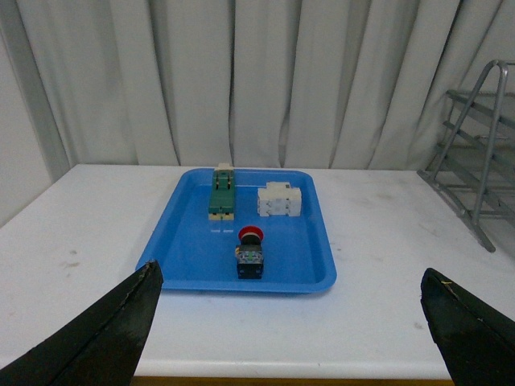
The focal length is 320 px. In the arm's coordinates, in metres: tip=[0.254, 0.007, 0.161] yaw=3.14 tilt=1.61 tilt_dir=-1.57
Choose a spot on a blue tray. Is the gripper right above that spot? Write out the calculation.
Blue tray: at (191, 247)
Spot straight below the gripper: below the image
Error right in the image ≈ -0.107 m
Error up in the image ≈ 0.341 m
Image right, in the arm's axes = (cos(yaw), sin(yaw)) = (cos(3.14), sin(3.14)) = (-1.000, 0.002)
Image up, in the arm's axes = (-sin(yaw), cos(yaw)) = (-0.002, -1.000)
Move = error right × image right + error up × image up = -0.107 × (-1.000, 0.002) + 0.341 × (-0.002, -1.000) = (0.106, -0.341) m
New position = tip + move = (0.254, 0.007) + (0.106, -0.341) = (0.360, -0.334) m
Length of the move = √(0.106² + (-0.341)²) = 0.357 m
Lined up (within 0.02 m)? 0.357 ≥ 0.02, so no
